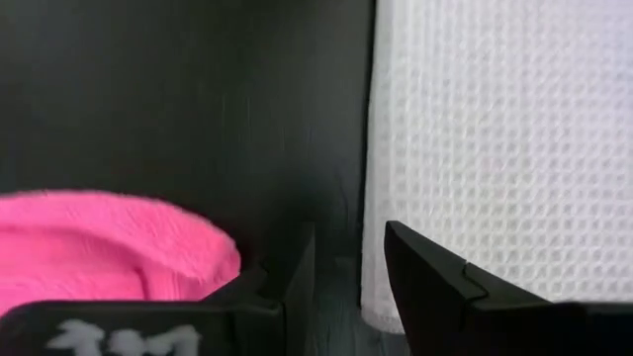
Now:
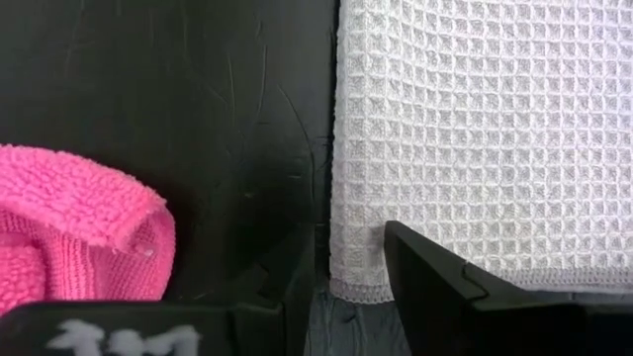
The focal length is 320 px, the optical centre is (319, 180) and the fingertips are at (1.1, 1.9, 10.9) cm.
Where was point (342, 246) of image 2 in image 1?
[374, 284]
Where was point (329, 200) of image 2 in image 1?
[362, 227]
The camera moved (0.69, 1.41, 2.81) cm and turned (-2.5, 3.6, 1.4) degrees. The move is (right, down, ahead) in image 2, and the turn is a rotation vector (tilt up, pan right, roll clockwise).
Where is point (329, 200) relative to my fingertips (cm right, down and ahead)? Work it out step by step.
Match in image 1: (362, 227)
Lens distortion: small
Without the rotation = (362, 227) rotated by (2.5, -3.6, -1.4) degrees = (342, 212)
Shift in x = 342 - 329 = 13 px
Pixels from centre = 342 - 319 = 23 px
Depth = (focal length * move right - pixels from centre * move ahead) / shift = (320 * 0.69 - 23 * 2.81) / 13 = (220.8 - 64.63) / 13 = 156.17 / 13 = 12.0 cm
Right of the camera = (x - centre x) * depth / focal length = (329 - 319) * 12.0 / 320 = 0.4 cm
Down from the camera = (y - centre y) * depth / focal length = (200 - 180) * 12.0 / 320 = 0.8 cm
Offset = (right, down, depth) - fingertips = (0.4, 0.8, 12.0) - (1.1, 1.9, 10.9) = (-0.7, -1.1, 1.1) cm
Between the fingers? maybe
